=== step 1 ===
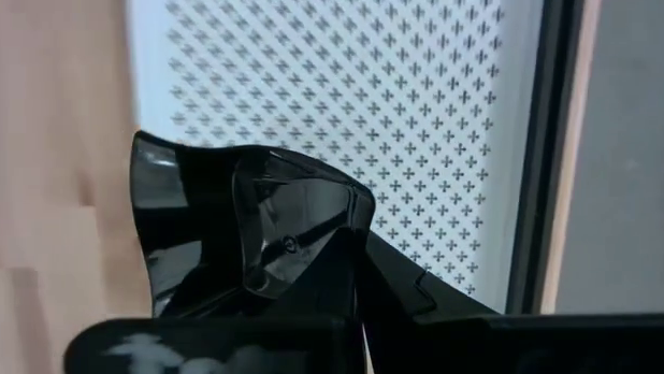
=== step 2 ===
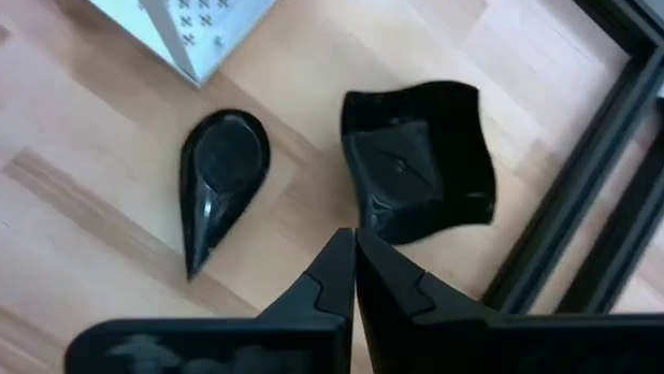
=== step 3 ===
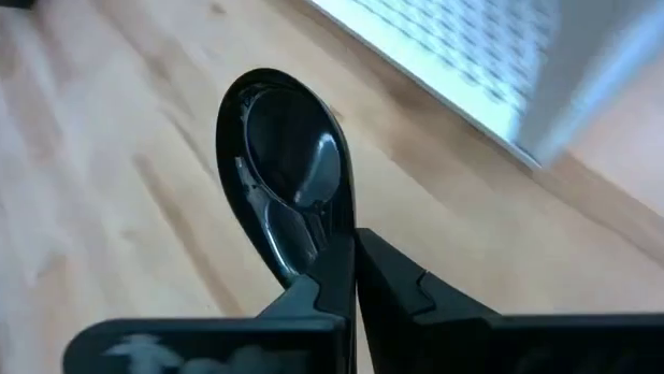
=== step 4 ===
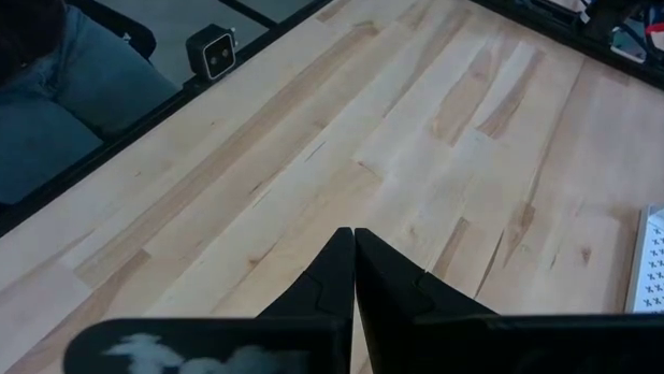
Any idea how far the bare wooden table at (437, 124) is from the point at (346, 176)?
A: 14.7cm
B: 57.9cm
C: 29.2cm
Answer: A
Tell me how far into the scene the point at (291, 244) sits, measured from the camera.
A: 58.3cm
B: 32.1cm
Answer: B
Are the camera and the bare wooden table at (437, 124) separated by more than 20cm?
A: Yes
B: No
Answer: A
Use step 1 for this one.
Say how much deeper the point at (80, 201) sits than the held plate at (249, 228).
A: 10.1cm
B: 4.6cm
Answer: A
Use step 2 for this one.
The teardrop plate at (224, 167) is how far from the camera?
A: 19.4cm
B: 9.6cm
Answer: A
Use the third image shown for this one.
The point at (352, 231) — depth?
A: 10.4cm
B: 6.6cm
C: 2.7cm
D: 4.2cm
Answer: A
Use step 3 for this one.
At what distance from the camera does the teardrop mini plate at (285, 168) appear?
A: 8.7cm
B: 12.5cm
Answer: B
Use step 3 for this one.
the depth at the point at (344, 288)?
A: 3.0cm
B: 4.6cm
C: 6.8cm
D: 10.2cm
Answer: C
